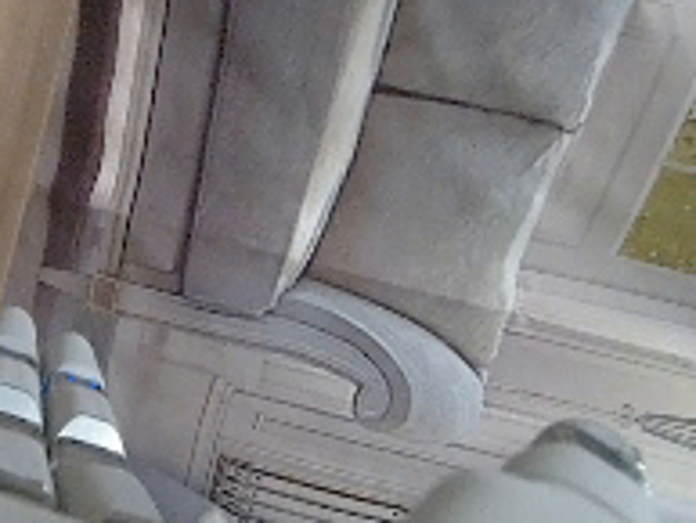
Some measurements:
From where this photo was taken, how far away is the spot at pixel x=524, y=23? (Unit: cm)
Around 61.3 centimeters.
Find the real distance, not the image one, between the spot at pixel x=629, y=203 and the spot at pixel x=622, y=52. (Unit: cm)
Around 10.5 centimeters.
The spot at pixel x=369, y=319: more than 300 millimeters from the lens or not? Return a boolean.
True
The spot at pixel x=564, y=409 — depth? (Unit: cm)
Around 69.7 centimeters.
